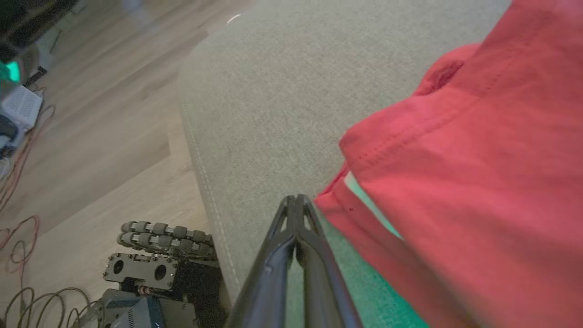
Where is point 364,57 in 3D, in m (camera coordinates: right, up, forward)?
(0.069, 0.118, 0.210)

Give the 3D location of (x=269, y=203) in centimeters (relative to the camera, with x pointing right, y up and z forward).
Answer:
(-1.7, -1.7, 17.6)

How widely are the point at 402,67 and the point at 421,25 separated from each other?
6.6 centimetres

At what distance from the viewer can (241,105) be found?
24.6cm

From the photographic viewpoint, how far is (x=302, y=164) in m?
0.177

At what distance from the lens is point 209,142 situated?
9.61 inches

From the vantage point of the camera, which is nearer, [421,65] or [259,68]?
[421,65]

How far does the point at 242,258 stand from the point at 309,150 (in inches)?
3.87

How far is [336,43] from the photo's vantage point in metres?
0.237

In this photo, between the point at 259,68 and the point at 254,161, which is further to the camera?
the point at 259,68

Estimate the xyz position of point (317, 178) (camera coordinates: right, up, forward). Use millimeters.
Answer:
(19, 3, 166)

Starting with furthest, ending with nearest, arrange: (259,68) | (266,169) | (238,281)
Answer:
(259,68), (266,169), (238,281)

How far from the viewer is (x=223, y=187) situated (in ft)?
0.687

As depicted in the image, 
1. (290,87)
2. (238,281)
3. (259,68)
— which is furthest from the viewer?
(259,68)

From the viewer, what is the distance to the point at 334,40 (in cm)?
24.3

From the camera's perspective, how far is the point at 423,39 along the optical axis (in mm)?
195

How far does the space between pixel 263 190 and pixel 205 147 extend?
0.340ft

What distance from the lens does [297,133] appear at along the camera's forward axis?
0.636 feet

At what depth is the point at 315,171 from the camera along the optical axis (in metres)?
0.170

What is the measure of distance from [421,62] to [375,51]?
4.5cm

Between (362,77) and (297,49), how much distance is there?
0.104 metres

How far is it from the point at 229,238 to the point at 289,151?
3.47 inches

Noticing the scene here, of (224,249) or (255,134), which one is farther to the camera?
(255,134)
